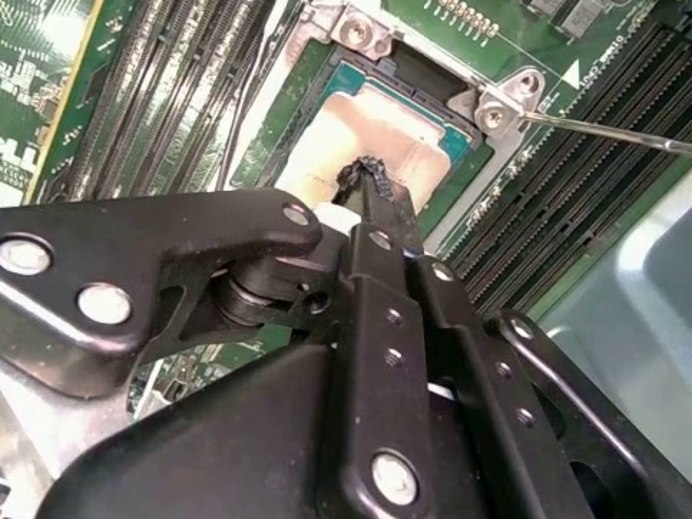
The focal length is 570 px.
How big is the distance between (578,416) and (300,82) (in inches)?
4.41

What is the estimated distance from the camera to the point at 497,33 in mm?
157

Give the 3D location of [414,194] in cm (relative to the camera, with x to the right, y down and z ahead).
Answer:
(2.1, -2.0, 17.4)

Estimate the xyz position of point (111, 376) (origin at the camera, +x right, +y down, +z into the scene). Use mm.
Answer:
(-28, 14, 68)

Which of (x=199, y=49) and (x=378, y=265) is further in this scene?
(x=199, y=49)

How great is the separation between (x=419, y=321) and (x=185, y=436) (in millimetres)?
48

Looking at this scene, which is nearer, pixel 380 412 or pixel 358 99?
pixel 380 412

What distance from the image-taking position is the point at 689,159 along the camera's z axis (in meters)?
0.181

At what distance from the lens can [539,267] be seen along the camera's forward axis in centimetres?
20.0

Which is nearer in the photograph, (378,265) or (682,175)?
(378,265)

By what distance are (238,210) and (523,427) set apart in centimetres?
6.2

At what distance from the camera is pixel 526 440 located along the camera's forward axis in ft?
0.273

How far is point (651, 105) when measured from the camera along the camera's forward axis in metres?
0.170

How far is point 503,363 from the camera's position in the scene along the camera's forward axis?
4.03 inches

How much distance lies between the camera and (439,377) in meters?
0.106

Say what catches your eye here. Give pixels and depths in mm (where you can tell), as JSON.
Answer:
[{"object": "motherboard socket", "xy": [360, 36], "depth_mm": 152}, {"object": "thin wire lever", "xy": [655, 138]}]

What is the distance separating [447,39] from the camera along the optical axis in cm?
15.7

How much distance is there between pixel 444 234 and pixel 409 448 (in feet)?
0.421
